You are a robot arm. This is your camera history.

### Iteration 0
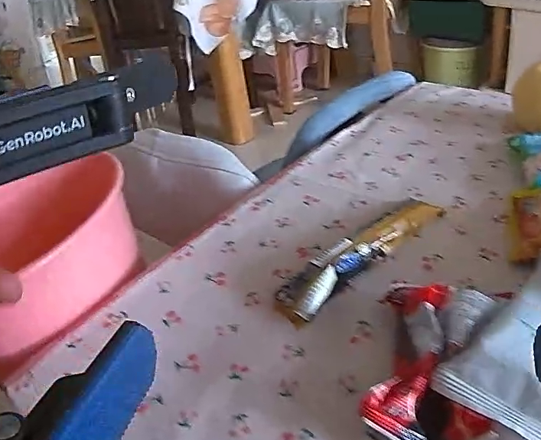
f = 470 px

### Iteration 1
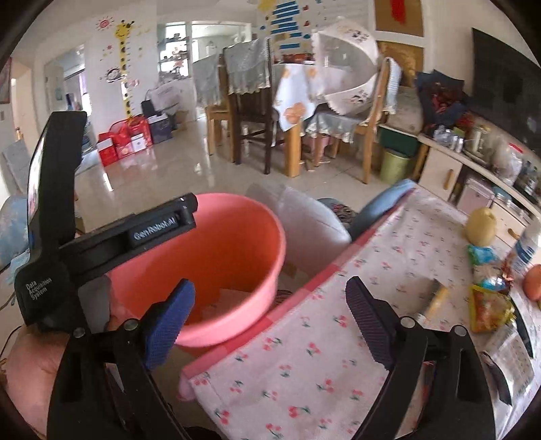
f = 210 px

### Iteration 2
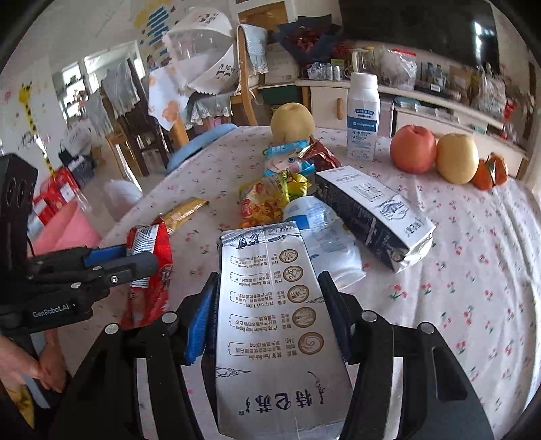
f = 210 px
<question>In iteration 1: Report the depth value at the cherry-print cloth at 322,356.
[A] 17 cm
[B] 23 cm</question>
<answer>[A]</answer>
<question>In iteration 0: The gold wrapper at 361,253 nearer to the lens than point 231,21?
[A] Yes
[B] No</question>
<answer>[A]</answer>
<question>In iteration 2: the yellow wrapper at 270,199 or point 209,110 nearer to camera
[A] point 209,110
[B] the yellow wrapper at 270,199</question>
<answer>[B]</answer>
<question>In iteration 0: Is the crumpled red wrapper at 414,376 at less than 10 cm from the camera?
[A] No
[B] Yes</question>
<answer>[A]</answer>
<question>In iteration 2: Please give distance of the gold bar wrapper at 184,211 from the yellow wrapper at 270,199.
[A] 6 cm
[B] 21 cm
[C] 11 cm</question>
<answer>[C]</answer>
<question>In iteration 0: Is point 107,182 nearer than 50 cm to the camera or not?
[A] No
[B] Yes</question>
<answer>[B]</answer>
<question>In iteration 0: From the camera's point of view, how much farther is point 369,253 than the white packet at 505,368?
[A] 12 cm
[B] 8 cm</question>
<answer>[A]</answer>
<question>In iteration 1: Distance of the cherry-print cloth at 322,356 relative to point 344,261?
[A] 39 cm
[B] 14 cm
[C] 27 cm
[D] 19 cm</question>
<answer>[B]</answer>
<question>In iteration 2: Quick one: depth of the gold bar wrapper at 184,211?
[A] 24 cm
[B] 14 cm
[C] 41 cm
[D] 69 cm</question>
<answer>[A]</answer>
